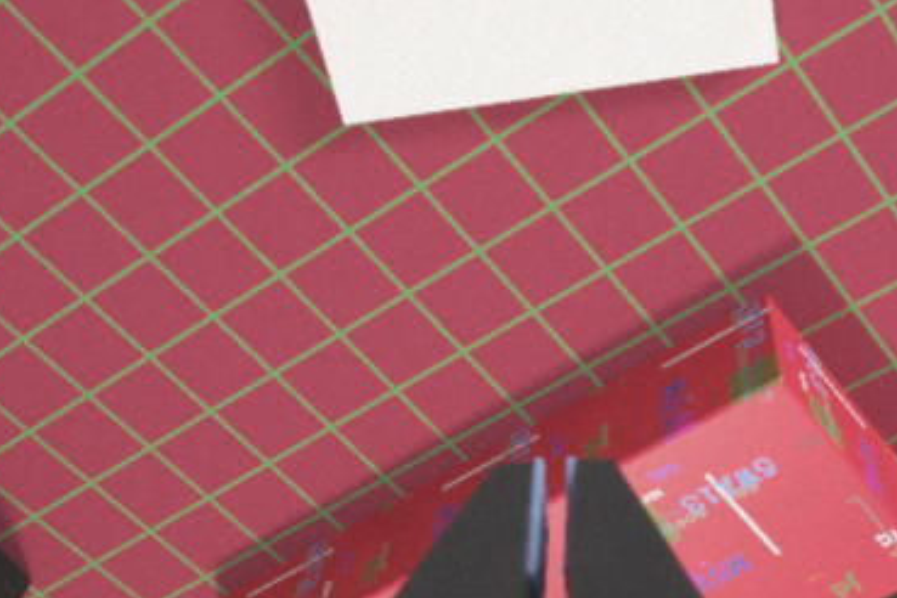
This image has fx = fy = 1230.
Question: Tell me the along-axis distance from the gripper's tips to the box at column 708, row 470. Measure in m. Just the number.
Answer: 0.085

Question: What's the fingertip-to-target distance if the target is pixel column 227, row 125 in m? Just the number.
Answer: 0.135

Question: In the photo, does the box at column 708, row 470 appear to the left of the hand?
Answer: no

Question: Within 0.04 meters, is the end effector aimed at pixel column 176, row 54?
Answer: no

